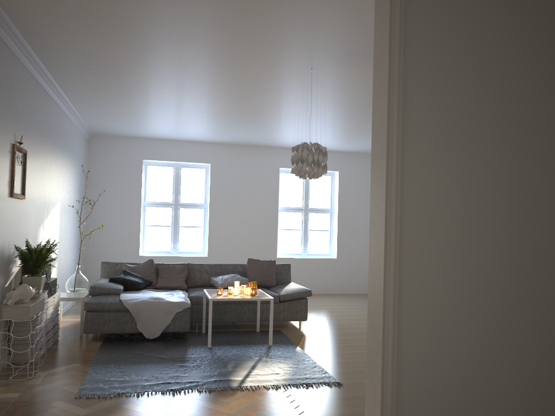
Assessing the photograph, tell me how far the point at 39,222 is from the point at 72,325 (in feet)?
4.51

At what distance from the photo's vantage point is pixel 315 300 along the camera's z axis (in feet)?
27.5

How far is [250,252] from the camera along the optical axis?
29.5 feet

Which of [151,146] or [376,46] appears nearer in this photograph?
[376,46]

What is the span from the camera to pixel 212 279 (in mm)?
6299

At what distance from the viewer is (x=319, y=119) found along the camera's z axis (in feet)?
22.1

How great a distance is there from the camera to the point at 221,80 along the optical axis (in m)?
5.08

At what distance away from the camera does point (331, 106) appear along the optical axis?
601 cm

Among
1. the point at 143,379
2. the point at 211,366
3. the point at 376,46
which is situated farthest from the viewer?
the point at 211,366

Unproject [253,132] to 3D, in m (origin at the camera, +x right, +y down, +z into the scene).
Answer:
(-0.38, -1.35, 7.83)

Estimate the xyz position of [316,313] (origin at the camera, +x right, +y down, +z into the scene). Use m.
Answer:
(0.58, 1.45, 7.13)

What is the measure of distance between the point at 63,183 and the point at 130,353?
9.50 ft

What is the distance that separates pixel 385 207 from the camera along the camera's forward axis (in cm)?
191

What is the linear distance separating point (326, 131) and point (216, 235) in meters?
2.85

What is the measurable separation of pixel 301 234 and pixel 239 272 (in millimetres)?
3070

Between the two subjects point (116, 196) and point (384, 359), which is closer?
point (384, 359)

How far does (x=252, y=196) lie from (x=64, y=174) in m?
3.52

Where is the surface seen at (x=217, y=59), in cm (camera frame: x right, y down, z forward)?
(-55, -145, 444)

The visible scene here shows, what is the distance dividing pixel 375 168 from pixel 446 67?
51 centimetres

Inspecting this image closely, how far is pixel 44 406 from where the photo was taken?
3216mm

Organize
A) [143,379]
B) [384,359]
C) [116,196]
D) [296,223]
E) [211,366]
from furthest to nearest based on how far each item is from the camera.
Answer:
[296,223]
[116,196]
[211,366]
[143,379]
[384,359]

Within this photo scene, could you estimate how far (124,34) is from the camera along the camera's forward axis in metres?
3.93

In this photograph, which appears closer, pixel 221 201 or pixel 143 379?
pixel 143 379
